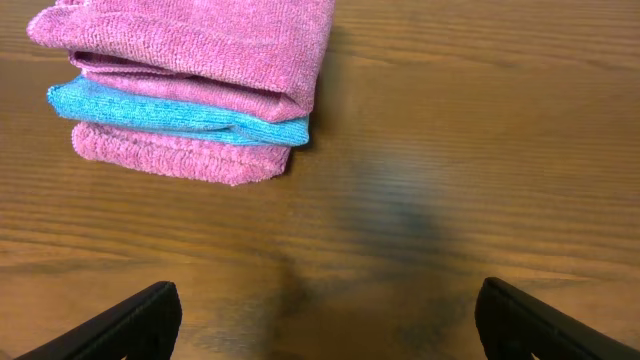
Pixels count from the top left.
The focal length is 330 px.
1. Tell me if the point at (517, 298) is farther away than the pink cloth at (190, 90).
no
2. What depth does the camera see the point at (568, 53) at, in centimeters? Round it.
around 28 cm
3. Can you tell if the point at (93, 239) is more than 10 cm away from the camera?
yes
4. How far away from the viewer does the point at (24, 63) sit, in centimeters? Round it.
around 30 cm
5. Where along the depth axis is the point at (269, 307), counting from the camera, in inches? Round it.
around 7 in
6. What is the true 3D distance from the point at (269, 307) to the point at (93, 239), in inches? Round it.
around 5 in
